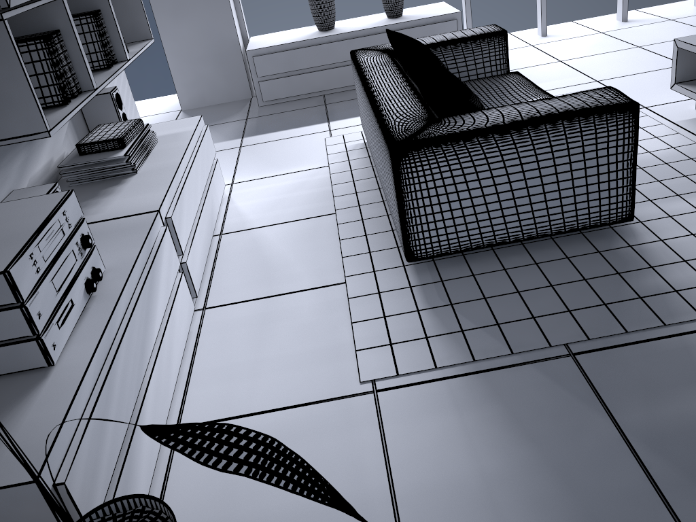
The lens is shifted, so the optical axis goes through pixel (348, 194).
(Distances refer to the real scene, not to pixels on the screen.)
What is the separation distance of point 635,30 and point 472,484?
4555 mm

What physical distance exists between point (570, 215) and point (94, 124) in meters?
2.28

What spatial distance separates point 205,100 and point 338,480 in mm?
3965

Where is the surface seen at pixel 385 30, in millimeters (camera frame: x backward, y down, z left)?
(-4586, -1251, -284)

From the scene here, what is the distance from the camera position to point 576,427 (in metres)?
1.57

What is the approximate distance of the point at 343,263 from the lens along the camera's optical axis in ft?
8.10

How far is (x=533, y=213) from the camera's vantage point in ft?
7.28

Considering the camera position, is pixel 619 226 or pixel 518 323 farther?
pixel 619 226

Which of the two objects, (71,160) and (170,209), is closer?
(170,209)

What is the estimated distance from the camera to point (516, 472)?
1480 millimetres

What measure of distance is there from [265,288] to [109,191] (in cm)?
73

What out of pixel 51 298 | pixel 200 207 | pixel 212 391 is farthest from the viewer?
pixel 200 207

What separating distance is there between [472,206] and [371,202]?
0.81 metres

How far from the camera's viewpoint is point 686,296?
1.95 meters

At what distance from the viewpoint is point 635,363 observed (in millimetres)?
1729

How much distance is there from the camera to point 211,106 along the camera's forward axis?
197 inches

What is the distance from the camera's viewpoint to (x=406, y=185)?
83.9 inches

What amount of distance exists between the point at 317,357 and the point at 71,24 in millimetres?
1612

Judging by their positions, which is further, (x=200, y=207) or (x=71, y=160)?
(x=200, y=207)

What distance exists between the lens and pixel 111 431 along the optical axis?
4.61 ft

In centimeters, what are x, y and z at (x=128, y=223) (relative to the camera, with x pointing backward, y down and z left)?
(-209, 10, 76)

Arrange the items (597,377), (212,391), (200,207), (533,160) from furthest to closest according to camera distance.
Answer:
(200,207) → (533,160) → (212,391) → (597,377)

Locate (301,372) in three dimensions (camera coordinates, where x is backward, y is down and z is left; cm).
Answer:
(-193, 57, 15)
